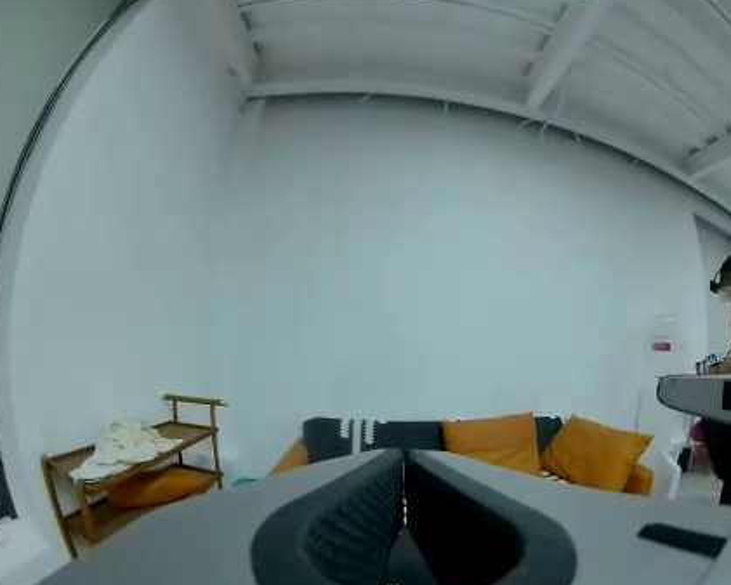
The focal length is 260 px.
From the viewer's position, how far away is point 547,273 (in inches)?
70.25

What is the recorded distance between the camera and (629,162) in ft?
6.470

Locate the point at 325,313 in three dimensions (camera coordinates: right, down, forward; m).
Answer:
(-0.280, 0.142, 1.834)

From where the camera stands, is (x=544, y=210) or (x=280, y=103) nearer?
(x=544, y=210)

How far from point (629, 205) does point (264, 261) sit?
11.388 feet

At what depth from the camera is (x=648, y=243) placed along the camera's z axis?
5.789 ft

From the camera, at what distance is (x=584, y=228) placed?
1.842 m

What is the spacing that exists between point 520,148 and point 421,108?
978 mm

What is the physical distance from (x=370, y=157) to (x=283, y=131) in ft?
2.794

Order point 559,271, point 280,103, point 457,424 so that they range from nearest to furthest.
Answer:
point 457,424 → point 559,271 → point 280,103

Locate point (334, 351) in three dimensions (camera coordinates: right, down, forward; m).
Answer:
(-0.219, 0.401, 1.773)

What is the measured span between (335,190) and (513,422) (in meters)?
2.138

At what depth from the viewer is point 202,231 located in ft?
6.182

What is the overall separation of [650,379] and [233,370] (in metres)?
3.470

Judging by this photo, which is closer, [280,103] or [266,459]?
[266,459]

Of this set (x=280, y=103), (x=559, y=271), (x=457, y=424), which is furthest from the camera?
(x=280, y=103)

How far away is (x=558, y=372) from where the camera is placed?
161.6 cm

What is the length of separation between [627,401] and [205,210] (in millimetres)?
3864

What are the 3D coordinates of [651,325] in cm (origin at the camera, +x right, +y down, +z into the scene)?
(266.0, 22.7, 158.8)

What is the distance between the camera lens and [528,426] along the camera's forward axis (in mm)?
1416

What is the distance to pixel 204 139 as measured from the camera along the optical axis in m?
1.756

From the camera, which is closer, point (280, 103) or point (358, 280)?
point (358, 280)

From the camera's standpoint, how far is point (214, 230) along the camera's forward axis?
2030 millimetres
